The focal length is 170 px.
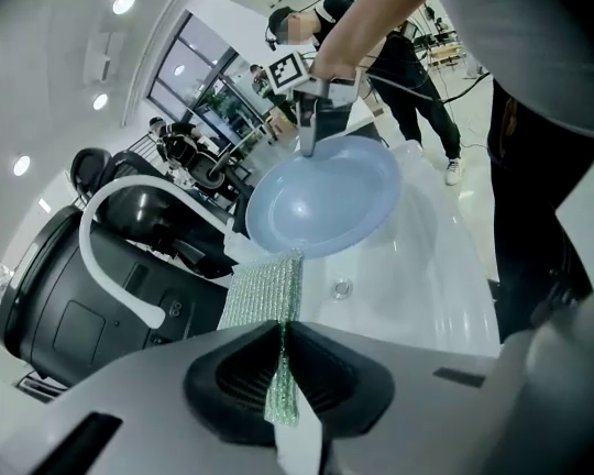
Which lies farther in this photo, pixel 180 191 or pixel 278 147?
pixel 278 147

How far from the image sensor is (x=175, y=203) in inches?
21.78

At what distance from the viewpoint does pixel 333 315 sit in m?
0.382

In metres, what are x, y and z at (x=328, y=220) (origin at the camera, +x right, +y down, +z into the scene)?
(0.051, -0.028, 0.266)

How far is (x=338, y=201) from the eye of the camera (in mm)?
273

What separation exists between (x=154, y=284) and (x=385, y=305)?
663 mm

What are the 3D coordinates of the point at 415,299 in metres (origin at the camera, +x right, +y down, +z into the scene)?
(0.248, 0.127, 0.298)

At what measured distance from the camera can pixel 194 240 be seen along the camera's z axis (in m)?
0.672

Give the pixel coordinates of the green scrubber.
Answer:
(266, 289)

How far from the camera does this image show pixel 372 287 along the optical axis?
1.224ft

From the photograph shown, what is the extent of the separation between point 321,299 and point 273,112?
4.669m

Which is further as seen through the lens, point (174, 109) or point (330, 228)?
point (174, 109)

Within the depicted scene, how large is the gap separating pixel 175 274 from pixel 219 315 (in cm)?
22.9

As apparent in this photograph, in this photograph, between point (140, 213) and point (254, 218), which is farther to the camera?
point (140, 213)

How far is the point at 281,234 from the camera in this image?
28.3 cm

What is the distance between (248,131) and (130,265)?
17.913 feet

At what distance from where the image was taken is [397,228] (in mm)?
389

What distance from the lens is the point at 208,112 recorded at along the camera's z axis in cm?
411.3
